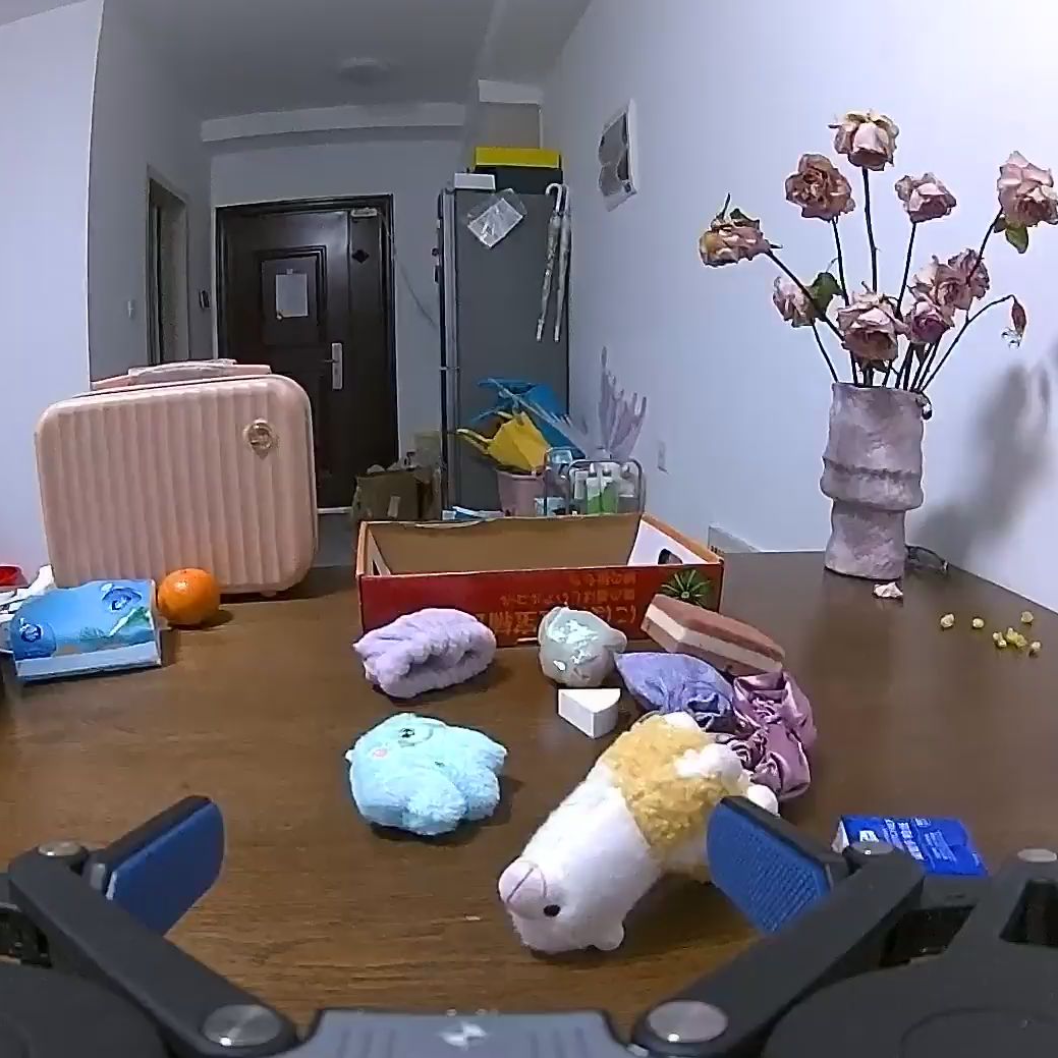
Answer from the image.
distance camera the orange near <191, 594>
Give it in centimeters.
71.6 centimeters
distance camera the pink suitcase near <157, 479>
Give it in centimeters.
74.5 centimeters
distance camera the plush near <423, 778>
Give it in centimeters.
40.4 centimeters
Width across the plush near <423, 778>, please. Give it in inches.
3.4 inches
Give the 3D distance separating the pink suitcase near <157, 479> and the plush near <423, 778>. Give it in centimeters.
51.0 centimeters
